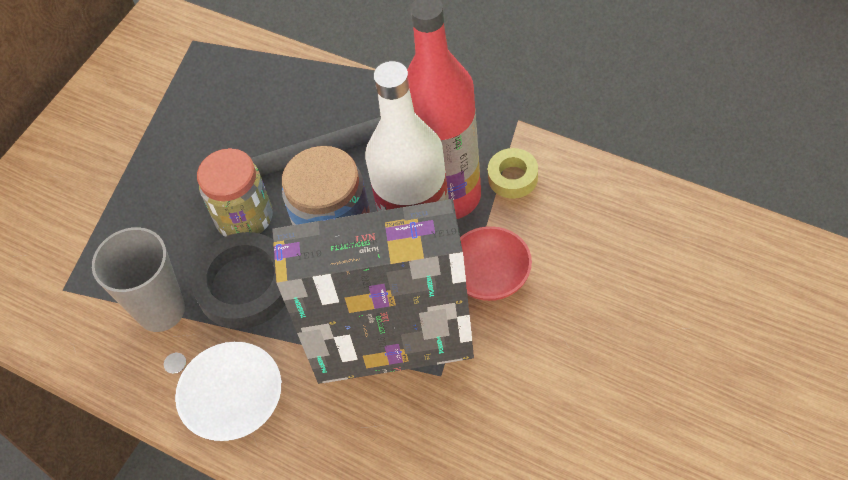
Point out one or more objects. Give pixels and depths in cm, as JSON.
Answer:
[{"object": "cup", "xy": [133, 268], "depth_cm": 114.8}]

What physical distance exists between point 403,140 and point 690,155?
1.405 meters

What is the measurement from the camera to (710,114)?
7.589ft

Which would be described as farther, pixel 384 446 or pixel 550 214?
pixel 550 214

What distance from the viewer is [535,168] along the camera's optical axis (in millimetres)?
1214

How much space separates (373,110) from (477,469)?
47.7cm

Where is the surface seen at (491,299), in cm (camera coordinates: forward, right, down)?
(112.4, 7.2, 6.3)

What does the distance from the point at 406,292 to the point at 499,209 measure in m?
0.268

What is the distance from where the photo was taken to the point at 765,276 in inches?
44.75

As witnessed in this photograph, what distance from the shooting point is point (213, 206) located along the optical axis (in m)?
1.161

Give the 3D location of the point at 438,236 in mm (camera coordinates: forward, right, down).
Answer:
(943, 13, -3)

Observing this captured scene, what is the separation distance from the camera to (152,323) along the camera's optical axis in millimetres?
1142

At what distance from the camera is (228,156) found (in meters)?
1.166

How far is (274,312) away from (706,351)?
46.1cm

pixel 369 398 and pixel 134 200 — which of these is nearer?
pixel 369 398

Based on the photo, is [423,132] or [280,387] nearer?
[423,132]

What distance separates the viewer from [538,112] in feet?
7.733

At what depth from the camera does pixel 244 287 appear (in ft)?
3.890
